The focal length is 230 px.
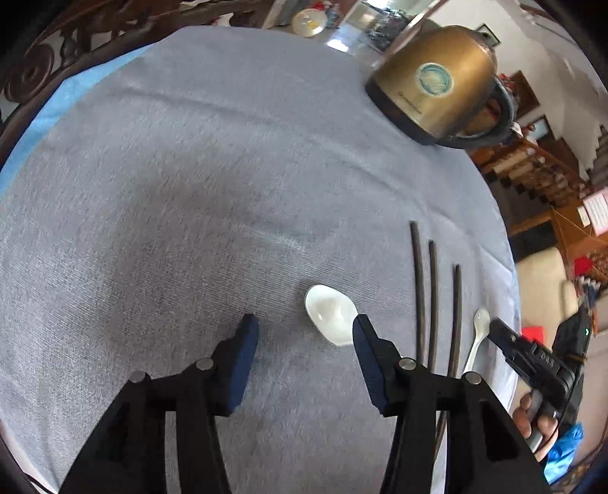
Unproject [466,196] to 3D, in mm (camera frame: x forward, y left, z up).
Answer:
(332, -292, 116)

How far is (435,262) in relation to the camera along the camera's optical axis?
21.7 centimetres

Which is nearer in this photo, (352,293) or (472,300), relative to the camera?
(352,293)

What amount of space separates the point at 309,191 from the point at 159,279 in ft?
0.396

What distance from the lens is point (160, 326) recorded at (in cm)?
10.3

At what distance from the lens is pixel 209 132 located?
147mm

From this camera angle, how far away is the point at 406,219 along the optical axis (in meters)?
0.215

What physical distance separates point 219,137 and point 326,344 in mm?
165

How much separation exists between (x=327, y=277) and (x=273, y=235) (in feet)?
0.150

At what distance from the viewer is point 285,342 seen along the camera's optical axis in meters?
0.131

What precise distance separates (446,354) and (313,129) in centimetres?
25.9

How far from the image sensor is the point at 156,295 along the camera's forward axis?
0.349ft

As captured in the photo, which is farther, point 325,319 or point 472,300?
point 472,300

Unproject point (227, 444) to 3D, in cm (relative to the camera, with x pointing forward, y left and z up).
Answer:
(9.7, 4.3, -10.4)

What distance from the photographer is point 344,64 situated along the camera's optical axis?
30.2cm

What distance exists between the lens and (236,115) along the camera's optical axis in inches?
6.36
